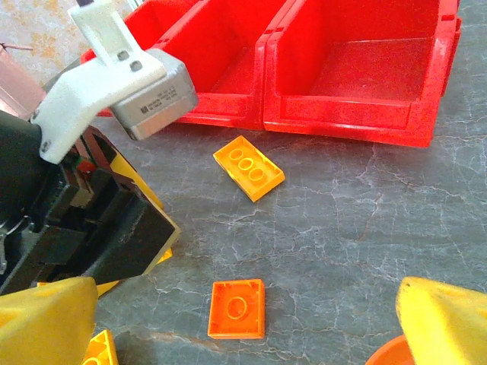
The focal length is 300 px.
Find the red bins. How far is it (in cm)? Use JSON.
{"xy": [357, 77], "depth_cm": 28.9}
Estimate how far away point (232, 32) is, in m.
0.370
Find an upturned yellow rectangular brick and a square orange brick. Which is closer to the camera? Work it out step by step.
Upturned yellow rectangular brick: at (249, 169), depth ≈ 24.4 cm
Square orange brick: at (237, 309), depth ≈ 17.9 cm
Comparison: 17.9 < 24.4
Closer to the camera: square orange brick
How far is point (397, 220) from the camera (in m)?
0.193
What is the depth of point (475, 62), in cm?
25.8
